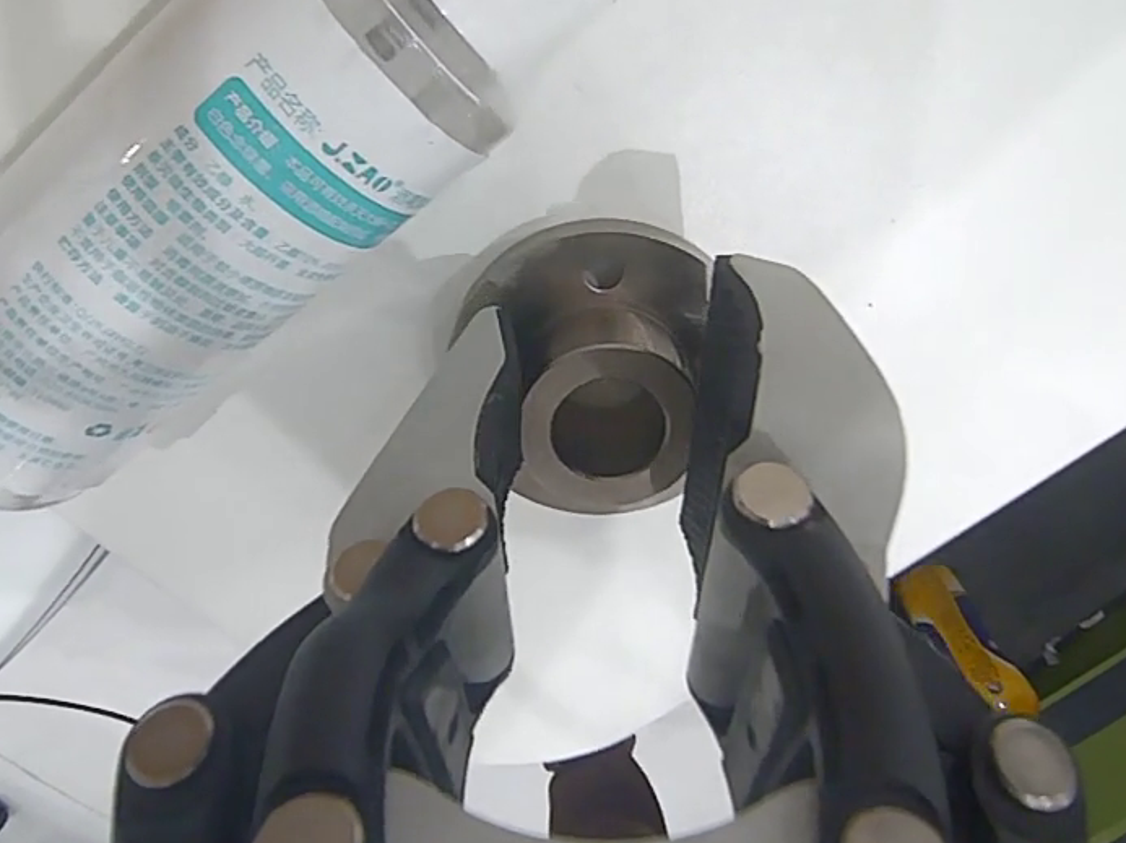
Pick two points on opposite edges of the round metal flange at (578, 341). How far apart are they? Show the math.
Actual size ≈ 4.6 cm
Edge pixels: (559, 508), (592, 221)
Size in pixels = √((592 - 559)² + (508 - 221)²) = 289 px
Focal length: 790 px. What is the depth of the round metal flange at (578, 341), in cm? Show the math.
Distance from the camera = focal length · actual size / size in pixels = 790 · 4.6 / 289 = 12.6 cm
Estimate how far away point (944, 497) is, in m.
0.161
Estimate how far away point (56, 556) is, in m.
0.496
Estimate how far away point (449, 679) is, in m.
0.082
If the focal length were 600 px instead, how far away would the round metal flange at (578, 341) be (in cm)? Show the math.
Distance from the camera = focal length · actual size / size in pixels = 600 · 4.6 / 289 = 9.6 cm
